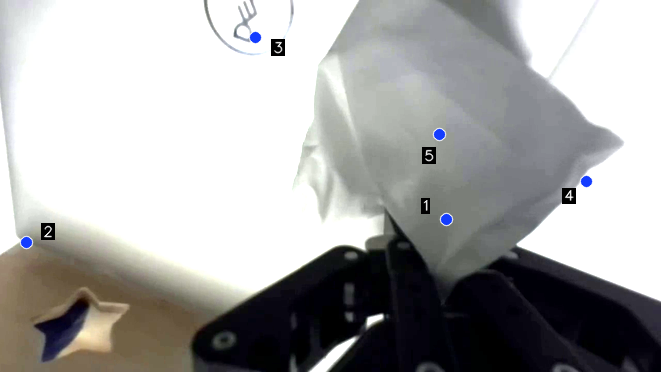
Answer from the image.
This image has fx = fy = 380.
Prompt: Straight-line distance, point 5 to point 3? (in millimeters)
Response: 88 mm

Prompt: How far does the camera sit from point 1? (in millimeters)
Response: 117 mm

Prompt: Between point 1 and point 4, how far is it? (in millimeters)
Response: 97 mm

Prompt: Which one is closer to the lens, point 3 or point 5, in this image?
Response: point 5

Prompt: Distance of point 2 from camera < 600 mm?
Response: yes

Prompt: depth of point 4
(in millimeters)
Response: 172 mm

